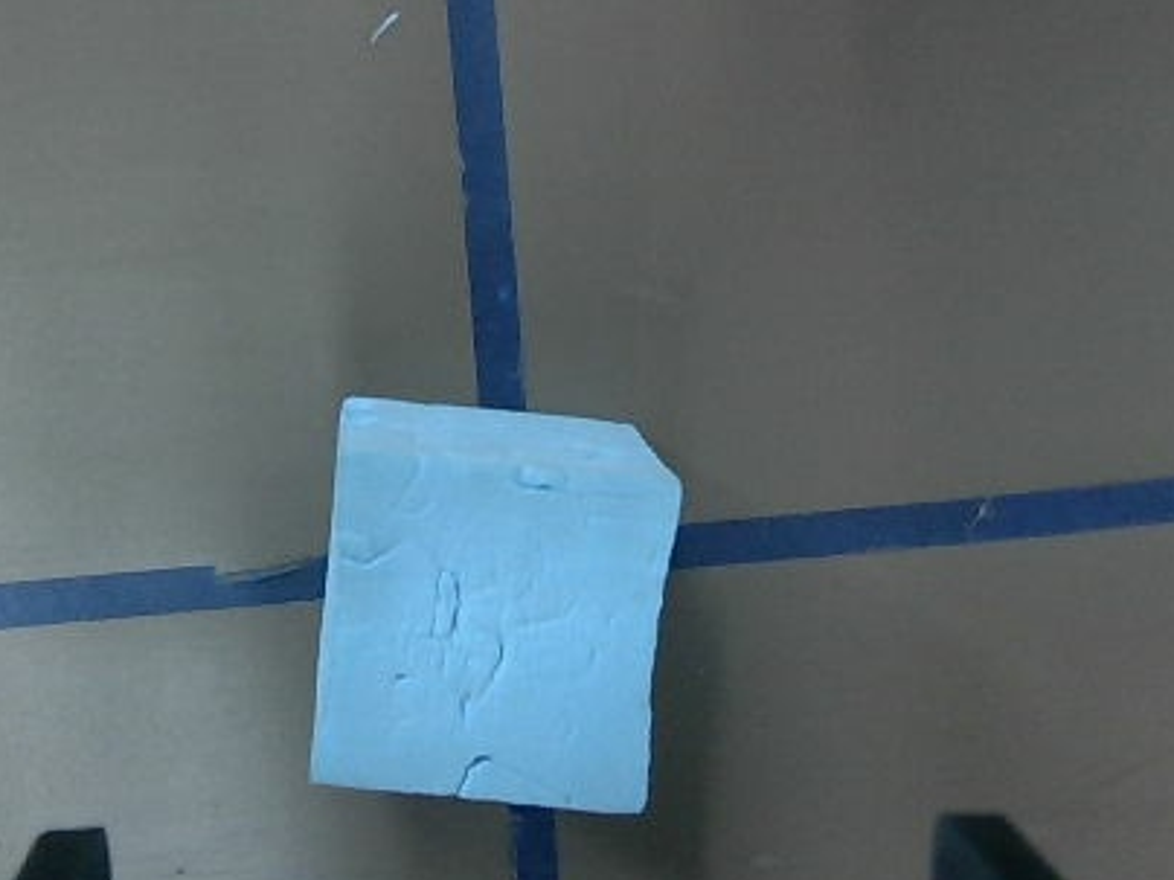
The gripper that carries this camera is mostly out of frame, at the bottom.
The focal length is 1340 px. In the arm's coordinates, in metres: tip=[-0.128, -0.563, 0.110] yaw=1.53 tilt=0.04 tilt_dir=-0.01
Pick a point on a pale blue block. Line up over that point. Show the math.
Pale blue block: at (501, 538)
Going straight down, the gripper lands at: (479, 632)
Offset right in the image ≈ 0.004 m
Offset up in the image ≈ 0.016 m
Image right, in the arm's axes = (cos(yaw), sin(yaw)) = (cos(1.53), sin(1.53)) = (0.041, 0.999)
Image up, in the arm's axes = (-sin(yaw), cos(yaw)) = (-0.999, 0.041)
Move = offset right · image right + offset up · image up = 0.004 · (0.041, 0.999) + 0.016 · (-0.999, 0.041) = (-0.016, 0.005) m
Target = tip + move = (-0.128, -0.563) + (-0.016, 0.005) = (-0.144, -0.558) m
Distance to move = √((-0.016)² + 0.005²) = 0.017 m
Already lined up (within 0.02 m)? 0.017 < 0.02, so yes
